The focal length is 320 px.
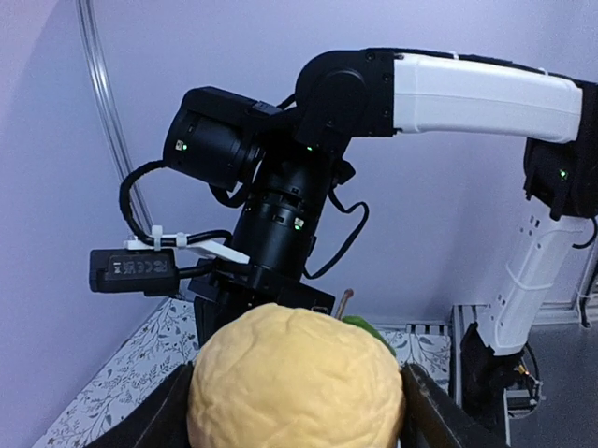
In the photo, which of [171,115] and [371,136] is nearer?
[371,136]

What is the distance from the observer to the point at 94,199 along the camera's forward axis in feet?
2.074

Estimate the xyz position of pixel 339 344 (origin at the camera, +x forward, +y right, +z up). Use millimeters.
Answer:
(83, 11, -33)

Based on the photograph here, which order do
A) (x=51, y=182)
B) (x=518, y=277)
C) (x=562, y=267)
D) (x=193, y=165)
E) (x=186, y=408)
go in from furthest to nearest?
(x=51, y=182) > (x=562, y=267) > (x=518, y=277) > (x=193, y=165) > (x=186, y=408)

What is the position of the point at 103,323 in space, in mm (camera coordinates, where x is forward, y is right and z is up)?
(632, -461, -235)

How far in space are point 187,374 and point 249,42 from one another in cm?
55.1

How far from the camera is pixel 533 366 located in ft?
1.351

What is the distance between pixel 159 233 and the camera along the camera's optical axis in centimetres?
16.2

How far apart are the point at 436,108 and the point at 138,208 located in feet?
2.429

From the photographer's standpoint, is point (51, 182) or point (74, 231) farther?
point (74, 231)

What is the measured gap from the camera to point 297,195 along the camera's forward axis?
21.4cm

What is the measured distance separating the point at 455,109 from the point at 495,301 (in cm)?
25.9

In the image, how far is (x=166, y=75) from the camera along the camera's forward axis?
569 mm

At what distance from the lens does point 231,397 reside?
2.90 inches

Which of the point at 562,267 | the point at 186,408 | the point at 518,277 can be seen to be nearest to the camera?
the point at 186,408

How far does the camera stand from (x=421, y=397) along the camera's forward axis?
2.87 inches

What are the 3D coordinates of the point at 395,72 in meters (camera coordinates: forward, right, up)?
(0.181, 0.061, 0.096)

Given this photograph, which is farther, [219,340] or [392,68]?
[392,68]

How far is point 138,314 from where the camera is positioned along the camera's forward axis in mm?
737

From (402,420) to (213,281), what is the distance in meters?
0.152

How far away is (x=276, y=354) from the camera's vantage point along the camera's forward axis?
7.9 centimetres

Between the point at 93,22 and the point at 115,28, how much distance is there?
78mm

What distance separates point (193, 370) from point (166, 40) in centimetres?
65.3
